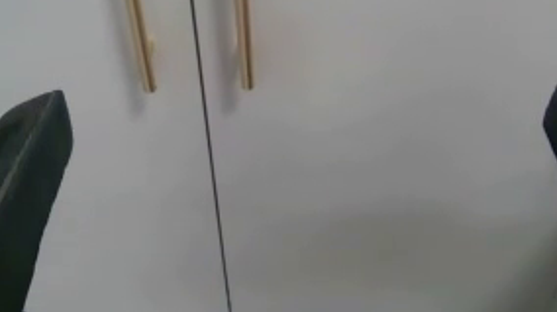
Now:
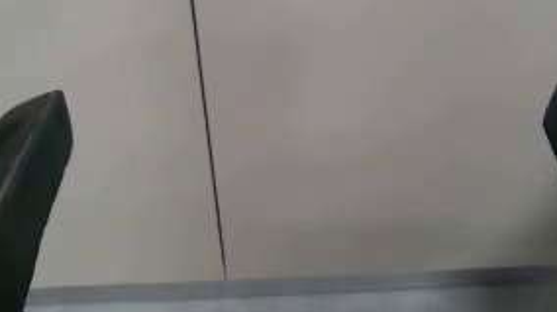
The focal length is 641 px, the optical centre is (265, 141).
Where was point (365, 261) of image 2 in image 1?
out of view
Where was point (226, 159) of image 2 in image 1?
[235, 253]
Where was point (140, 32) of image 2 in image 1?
[164, 162]
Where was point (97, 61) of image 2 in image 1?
[127, 183]
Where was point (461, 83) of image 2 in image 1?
[438, 194]
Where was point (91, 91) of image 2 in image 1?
[121, 204]
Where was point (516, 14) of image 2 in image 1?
[484, 144]
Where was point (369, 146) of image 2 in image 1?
[360, 242]
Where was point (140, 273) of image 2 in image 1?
out of view
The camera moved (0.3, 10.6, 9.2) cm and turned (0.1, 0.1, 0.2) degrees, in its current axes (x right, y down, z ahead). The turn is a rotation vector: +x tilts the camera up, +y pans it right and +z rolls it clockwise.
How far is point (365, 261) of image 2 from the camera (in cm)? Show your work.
Match in image 1: out of view, so can't triangulate
Depth by eye ≈ 72.8 cm
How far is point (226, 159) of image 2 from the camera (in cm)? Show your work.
Match in image 1: (235, 253)
Lens distortion: small
Without the rotation = (235, 253) rotated by (-0.1, -0.1, -0.2) degrees = (234, 254)
Parallax in y = 254 − 159 = 95 px
Pixels from centre = 254 − 141 = 113 px
Depth = (focal length × move down − pixels from centre × move ahead) / parallax = (641 × 10.6 − 113 × 9.2) / 95 = (6794.6 − 1039.6) / 95 = 5755 / 95 = 60.6 cm
